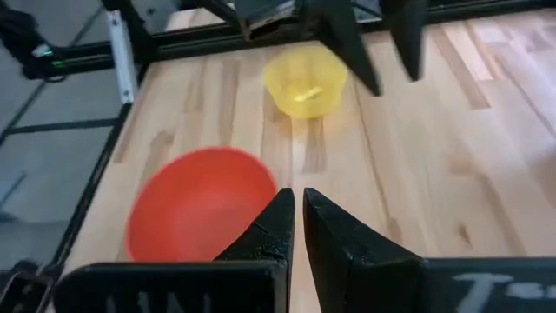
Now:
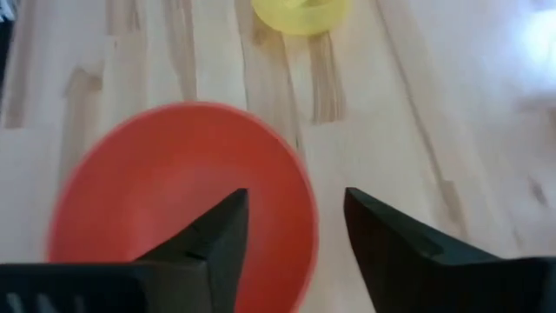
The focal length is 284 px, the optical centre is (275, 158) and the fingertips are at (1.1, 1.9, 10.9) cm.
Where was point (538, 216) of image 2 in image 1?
[462, 250]
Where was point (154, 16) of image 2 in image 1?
[212, 104]
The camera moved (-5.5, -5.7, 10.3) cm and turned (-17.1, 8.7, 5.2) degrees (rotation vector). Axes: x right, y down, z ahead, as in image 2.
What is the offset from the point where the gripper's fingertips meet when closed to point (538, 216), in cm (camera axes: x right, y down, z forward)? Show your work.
Same point in image 1: (462, 250)
Lens distortion: small
Without the rotation = (462, 250) rotated by (17.1, -8.7, -5.2) degrees = (402, 145)
Disparity in x = 402 - 538 = -136 px
Pixels from centre = 402 - 275 = 127 px
Depth = (focal length * move right - pixels from centre * move ahead) / disparity = (284 * (-5.5) - 127 * 10.3) / (-136) = (-1562 - 1308.1) / (-136) = -2870.1 / (-136) = 21.1 cm
Right of the camera ≈ 19.7 cm
Down from the camera ≈ 4.4 cm
From the fingertips = (right, down, depth) - fingertips = (19.7, 4.4, 21.1) - (1.1, 1.9, 10.9) = (18.6, 2.5, 10.2) cm
Between the fingers? no
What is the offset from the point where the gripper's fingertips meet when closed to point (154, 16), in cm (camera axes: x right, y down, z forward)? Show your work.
Same point in image 1: (212, 104)
Lens distortion: small
Without the rotation = (212, 104) rotated by (17.1, -8.7, -5.2) degrees = (145, 12)
Disparity in x = 145 - 154 = -9 px, too small to triangulate
Estimated depth ≈ 28.2 cm
Right of the camera ≈ -12.2 cm
Down from the camera ≈ -14.2 cm
From the fingertips = (right, down, depth) - fingertips = (-12.2, -14.2, 28.2) - (1.1, 1.9, 10.9) = (-13.3, -16.1, 17.3) cm
Between the fingers? no
